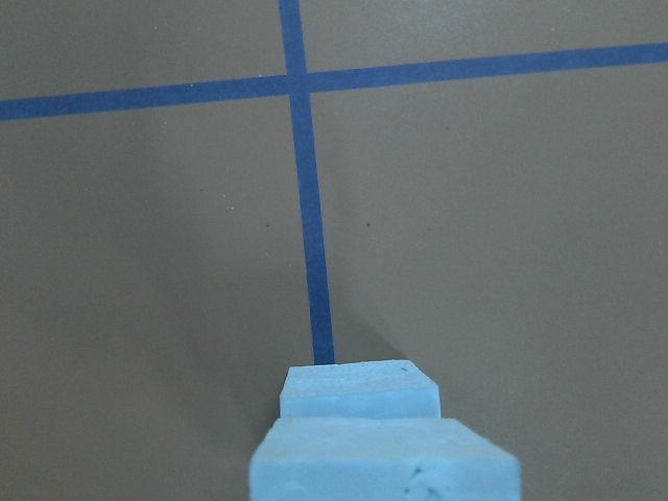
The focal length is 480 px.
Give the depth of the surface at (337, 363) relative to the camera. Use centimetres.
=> 23.3 cm.
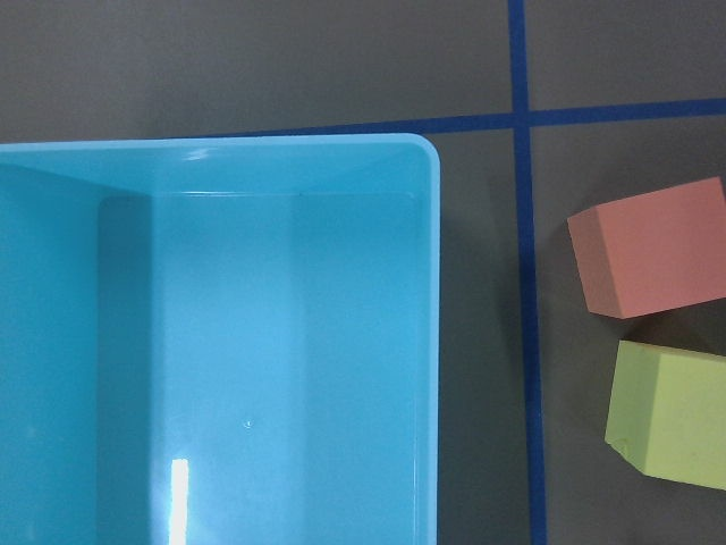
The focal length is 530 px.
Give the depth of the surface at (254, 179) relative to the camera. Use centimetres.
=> 32.3 cm.
